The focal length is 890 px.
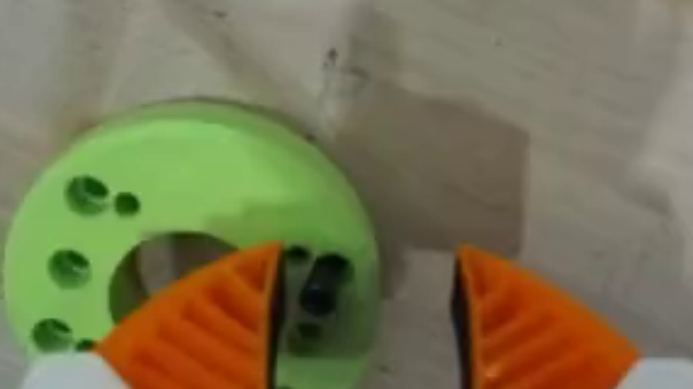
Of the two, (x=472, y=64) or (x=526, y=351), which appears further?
(x=472, y=64)

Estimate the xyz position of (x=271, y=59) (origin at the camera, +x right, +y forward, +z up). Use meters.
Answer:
(-0.017, 0.205, 0.031)

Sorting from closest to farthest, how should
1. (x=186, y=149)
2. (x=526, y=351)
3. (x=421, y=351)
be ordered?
(x=526, y=351) < (x=186, y=149) < (x=421, y=351)

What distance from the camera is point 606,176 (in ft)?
0.703

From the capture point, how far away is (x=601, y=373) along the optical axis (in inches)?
6.06

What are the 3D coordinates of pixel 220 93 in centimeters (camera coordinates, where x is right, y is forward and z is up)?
(-3.0, 20.8, 2.3)

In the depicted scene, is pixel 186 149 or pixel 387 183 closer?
pixel 186 149

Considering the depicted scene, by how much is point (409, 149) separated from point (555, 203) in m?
0.038

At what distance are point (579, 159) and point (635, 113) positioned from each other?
0.016 meters

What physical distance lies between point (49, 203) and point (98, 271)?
0.019m

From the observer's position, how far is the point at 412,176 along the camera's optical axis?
215 mm

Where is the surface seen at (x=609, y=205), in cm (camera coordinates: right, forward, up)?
(6.4, 21.7, -0.3)

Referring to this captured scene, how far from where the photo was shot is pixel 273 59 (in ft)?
0.672

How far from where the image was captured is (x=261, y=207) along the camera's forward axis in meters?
0.197

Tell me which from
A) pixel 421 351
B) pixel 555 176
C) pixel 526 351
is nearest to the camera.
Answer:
pixel 526 351

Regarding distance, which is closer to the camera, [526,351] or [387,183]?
[526,351]

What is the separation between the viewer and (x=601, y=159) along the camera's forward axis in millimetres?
213

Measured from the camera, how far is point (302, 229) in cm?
19.8

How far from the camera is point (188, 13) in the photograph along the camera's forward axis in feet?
0.659

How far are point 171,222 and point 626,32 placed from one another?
0.110 metres

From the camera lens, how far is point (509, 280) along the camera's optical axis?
0.176 m

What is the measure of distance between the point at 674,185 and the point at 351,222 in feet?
0.264
